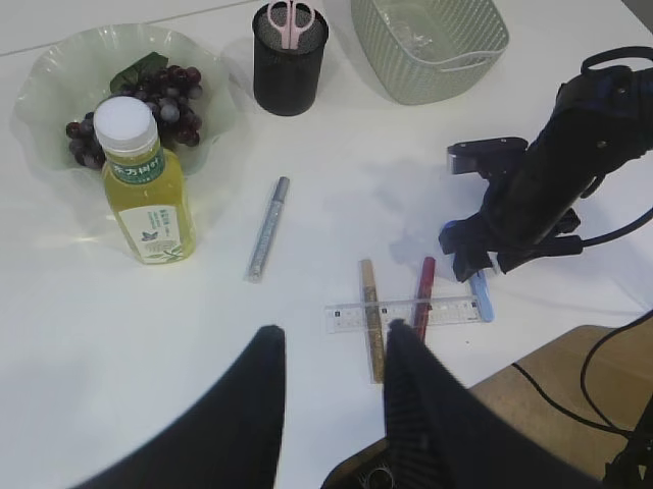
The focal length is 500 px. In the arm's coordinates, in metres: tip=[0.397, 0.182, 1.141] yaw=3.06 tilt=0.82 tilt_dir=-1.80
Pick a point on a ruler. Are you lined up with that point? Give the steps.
Ruler: pixel (345, 318)
Going straight down, the gripper lands at: (264, 436)
Error right in the image ≈ 0.076 m
Error up in the image ≈ 0.114 m
Image right, in the arm's axes = (cos(yaw), sin(yaw)) = (cos(3.06), sin(3.06)) = (-0.997, 0.082)
Image up, in the arm's axes = (-sin(yaw), cos(yaw)) = (-0.082, -0.997)
Move = error right × image right + error up × image up = 0.076 × (-0.997, 0.082) + 0.114 × (-0.082, -0.997) = (-0.085, -0.107) m
Goal = tip + move = (0.397, 0.182) + (-0.085, -0.107) = (0.312, 0.075) m
Length of the move = √((-0.085)² + (-0.107)²) = 0.137 m
Lined up (within 0.02 m)? 0.137 ≥ 0.02, so no
